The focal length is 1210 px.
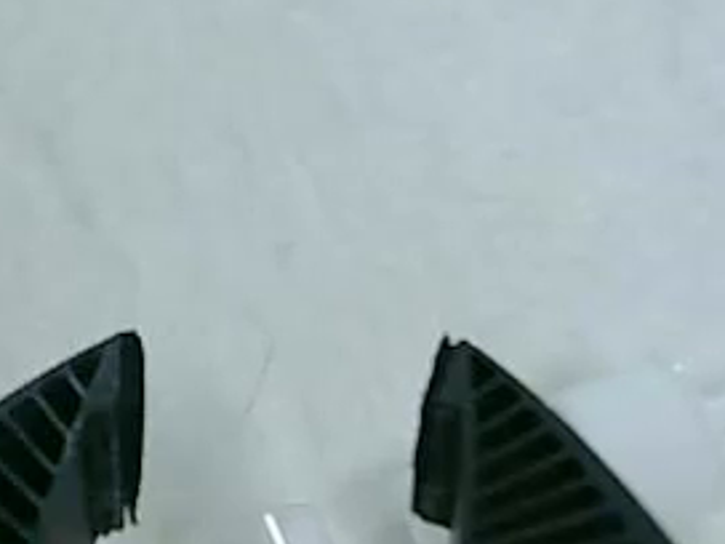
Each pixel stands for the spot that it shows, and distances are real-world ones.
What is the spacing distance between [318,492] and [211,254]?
46 millimetres

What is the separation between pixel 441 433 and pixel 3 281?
4.15 inches

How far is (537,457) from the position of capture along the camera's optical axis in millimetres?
124

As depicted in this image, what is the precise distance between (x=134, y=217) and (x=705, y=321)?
97mm

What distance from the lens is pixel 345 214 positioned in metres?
0.215

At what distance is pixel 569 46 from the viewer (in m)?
0.228

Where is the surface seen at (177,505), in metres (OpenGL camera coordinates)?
(-0.030, -0.038, -0.194)

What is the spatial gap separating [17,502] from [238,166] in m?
0.117

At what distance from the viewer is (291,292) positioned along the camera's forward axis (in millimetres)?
209

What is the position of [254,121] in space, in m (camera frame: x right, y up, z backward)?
(-0.020, 0.028, -0.223)

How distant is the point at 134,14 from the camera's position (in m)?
0.234

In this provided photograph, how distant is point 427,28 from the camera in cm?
23.1

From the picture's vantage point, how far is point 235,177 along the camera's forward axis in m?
0.218

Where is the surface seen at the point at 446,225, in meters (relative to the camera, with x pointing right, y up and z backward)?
(0.014, 0.008, -0.214)

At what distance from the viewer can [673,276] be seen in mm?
208

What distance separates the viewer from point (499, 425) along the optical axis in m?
0.129

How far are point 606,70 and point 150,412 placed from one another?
10.2 centimetres

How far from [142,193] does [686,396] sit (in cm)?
9.7
